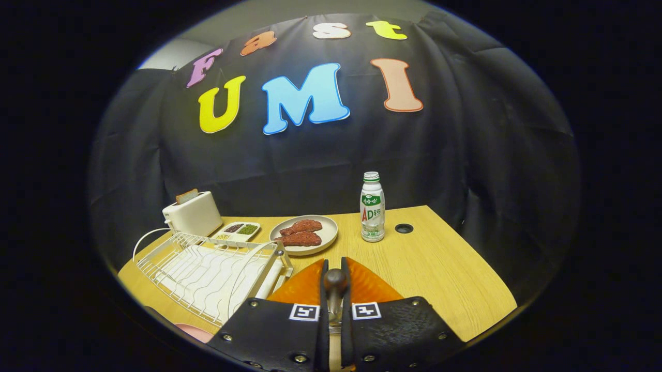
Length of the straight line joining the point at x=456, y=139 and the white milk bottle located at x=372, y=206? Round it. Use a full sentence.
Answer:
The real-world distance between the point at x=456, y=139 and the white milk bottle located at x=372, y=206 is approximately 21in.
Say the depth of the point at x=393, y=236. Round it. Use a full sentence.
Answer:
The point at x=393, y=236 sits 17in from the camera.
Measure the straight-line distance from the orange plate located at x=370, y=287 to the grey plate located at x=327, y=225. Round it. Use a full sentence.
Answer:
The Euclidean distance from the orange plate located at x=370, y=287 to the grey plate located at x=327, y=225 measures 17in.
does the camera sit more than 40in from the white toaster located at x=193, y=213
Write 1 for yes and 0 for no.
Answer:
0
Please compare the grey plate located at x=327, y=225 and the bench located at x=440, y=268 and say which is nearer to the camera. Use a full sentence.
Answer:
When the grey plate located at x=327, y=225 and the bench located at x=440, y=268 are compared by distance to the camera, the closer is the bench.
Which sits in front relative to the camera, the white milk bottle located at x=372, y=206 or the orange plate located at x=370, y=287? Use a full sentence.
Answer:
Looking at the white milk bottle located at x=372, y=206 and the orange plate located at x=370, y=287, the camera sits closer to the orange plate.
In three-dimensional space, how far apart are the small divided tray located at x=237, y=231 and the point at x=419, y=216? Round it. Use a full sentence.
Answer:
The real-world distance between the small divided tray located at x=237, y=231 and the point at x=419, y=216 is approximately 25in.
